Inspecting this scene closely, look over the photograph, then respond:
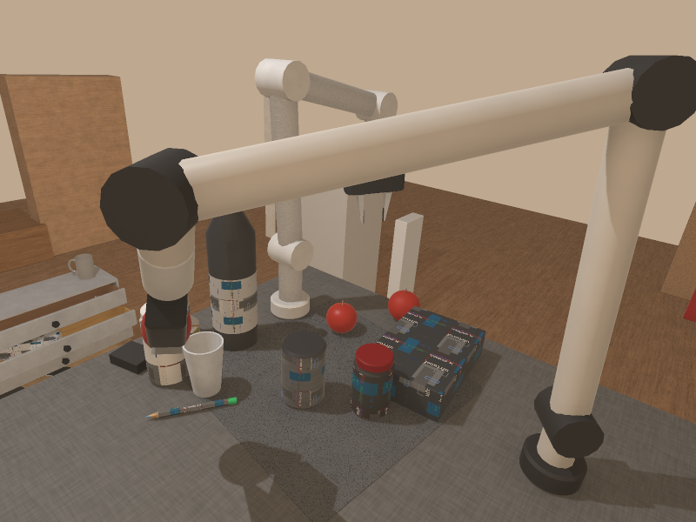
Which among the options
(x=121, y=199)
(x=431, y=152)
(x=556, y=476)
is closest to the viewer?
(x=121, y=199)

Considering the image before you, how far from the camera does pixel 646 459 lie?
68.8cm

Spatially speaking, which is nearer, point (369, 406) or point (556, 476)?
point (556, 476)

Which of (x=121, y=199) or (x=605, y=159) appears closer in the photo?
(x=121, y=199)

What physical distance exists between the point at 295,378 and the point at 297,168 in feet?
1.450

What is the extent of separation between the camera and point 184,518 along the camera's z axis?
0.558 meters

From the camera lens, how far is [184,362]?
2.523 feet

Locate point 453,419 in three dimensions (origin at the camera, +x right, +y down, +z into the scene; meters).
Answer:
(0.175, 0.263, 0.741)

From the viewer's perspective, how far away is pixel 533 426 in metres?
0.737

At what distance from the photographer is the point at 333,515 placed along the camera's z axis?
1.883ft

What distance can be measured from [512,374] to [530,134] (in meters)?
0.586

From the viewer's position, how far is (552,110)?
39.5cm

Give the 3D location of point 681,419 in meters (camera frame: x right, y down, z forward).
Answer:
(0.576, 0.274, 0.773)

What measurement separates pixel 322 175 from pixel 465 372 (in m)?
0.577

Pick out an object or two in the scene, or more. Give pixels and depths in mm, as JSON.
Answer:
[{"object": "pencil", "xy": [194, 408], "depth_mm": 716}, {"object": "bottle", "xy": [233, 280], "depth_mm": 807}, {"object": "cup", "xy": [204, 364], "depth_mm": 715}, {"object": "jar", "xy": [372, 380], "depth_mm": 689}]

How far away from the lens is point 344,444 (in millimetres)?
679

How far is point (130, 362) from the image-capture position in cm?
79.2

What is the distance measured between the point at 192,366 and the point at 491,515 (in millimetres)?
486
